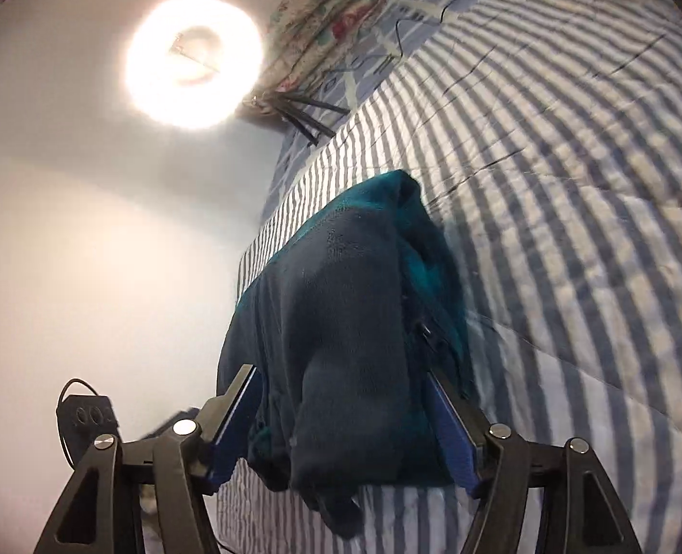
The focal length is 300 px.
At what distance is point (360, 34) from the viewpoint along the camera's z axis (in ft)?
2.670

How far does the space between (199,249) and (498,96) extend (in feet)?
2.504

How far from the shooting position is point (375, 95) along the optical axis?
1.553ft

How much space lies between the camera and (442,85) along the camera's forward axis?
307mm

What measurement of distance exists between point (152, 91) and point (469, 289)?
0.739 m

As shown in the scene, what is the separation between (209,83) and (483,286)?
26.16 inches

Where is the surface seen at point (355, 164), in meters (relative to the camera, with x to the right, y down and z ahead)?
(0.023, -0.173, 0.439)

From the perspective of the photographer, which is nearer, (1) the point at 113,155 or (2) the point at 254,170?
(1) the point at 113,155

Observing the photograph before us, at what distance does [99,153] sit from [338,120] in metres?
0.715

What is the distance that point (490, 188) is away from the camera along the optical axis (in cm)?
20.9

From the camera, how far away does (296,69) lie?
37.18 inches

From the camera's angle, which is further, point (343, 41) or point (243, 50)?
point (343, 41)

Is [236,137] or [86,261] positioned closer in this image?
[86,261]

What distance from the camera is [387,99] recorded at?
0.425 metres

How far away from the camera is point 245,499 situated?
0.378m

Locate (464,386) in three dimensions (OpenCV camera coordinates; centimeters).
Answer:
(8.0, 7.0, 17.2)

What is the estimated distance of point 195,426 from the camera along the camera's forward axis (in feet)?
0.233
